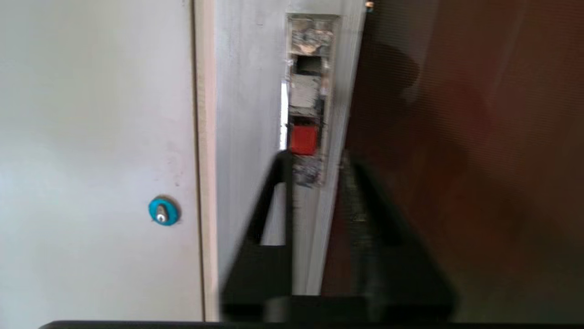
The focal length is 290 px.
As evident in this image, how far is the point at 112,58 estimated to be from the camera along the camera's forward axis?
409 millimetres

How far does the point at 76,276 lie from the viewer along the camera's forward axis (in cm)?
57.3

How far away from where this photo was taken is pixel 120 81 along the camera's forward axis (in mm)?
419

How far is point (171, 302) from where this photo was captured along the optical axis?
55.6 centimetres

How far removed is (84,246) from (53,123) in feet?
0.761

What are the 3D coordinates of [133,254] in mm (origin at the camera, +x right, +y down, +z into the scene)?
(-286, 161, 529)

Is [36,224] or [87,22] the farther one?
[36,224]

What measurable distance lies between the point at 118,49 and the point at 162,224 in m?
0.270

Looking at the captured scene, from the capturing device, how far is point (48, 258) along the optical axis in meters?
0.569

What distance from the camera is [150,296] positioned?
0.559 metres

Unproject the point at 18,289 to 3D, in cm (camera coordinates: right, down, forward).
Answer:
(-57.1, 25.9, 61.4)

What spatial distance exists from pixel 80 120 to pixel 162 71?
166 millimetres

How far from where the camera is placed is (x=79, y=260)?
1.826 ft

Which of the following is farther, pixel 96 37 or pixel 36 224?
pixel 36 224

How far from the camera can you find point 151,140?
1.458 ft

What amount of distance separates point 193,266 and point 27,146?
1.111 feet

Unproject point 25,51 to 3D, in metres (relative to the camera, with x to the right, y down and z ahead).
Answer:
(-0.389, -0.165, 0.428)

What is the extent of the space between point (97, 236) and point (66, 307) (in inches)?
8.67

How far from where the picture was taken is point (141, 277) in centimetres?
54.6

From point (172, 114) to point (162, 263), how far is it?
0.276 m
